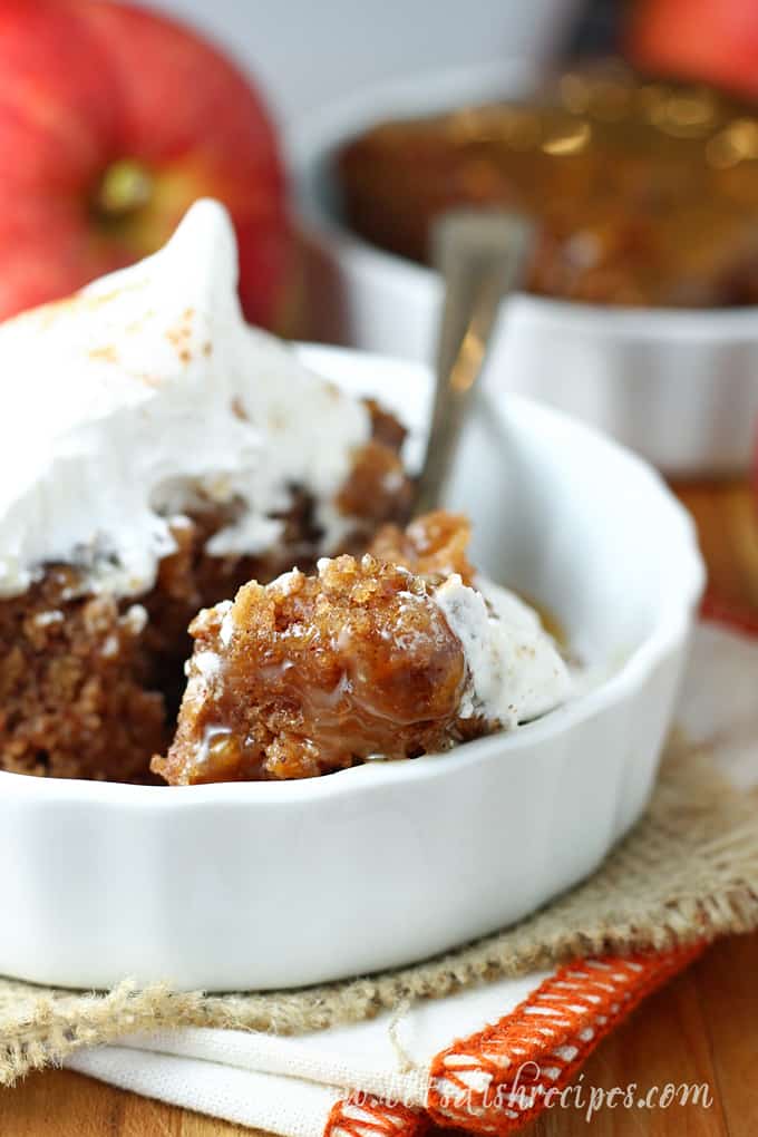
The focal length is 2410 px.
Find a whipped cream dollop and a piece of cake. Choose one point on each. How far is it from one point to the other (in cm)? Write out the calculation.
Whipped cream dollop: at (504, 652), depth ≈ 32.5 cm
Piece of cake: at (360, 663), depth ≈ 31.1 cm
Difference across the image ≈ 1.9 cm
Depth difference = 32.5 - 31.1 = 1.4 cm
Total distance = √(difference across the image² + depth difference²) = √(1.9² + 1.4²) = 2.4 cm
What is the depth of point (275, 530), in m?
0.378
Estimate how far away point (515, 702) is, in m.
0.327
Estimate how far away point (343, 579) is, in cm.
32.1
